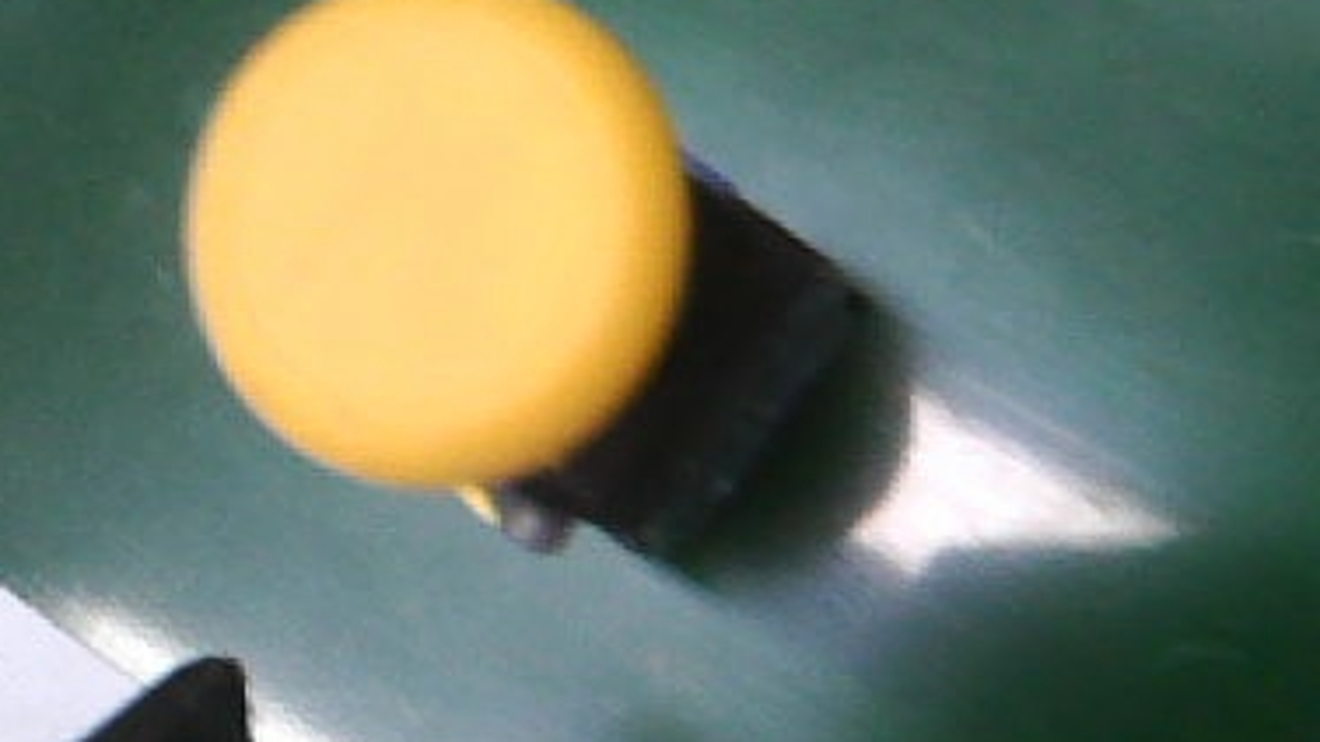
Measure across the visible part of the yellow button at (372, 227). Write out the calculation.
Real size ≈ 3.8 cm
Endpoints: (187, 227), (688, 227)
Apparent size = 688 - 187 = 501 px
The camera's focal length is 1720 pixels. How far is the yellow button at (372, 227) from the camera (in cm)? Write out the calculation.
Depth = focal length × real size / apparent size = 1720 × 3.8 / 501 = 13.0 cm
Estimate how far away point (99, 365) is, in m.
0.209
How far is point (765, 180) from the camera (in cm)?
20.0
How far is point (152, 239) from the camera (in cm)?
21.0
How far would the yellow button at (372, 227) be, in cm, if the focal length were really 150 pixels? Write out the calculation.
Depth = focal length × real size / apparent size = 150 × 3.8 / 501 = 1.1 cm
